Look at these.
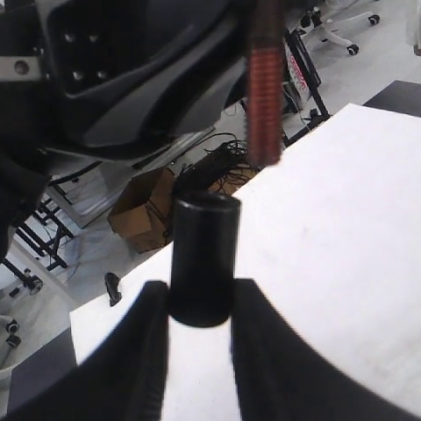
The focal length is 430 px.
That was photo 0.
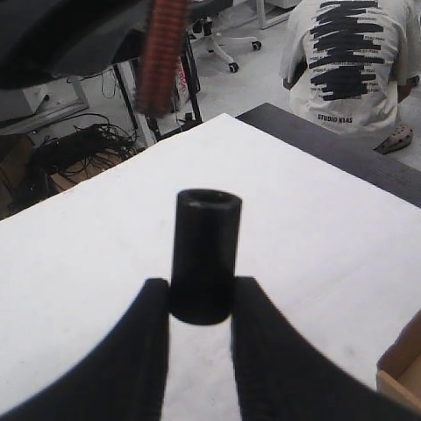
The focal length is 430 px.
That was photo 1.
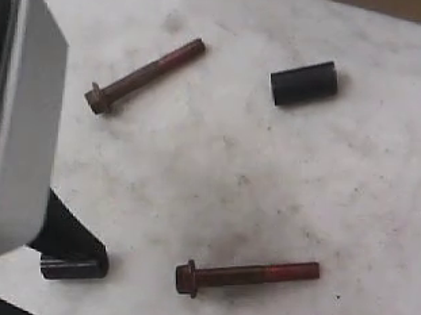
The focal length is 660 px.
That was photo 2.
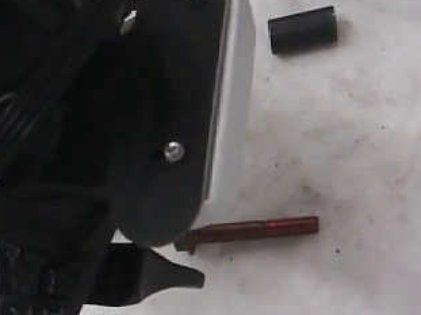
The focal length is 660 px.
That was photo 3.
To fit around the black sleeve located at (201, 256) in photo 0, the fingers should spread 1.6 centimeters.
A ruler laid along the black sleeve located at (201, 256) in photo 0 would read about 3.3 centimeters.
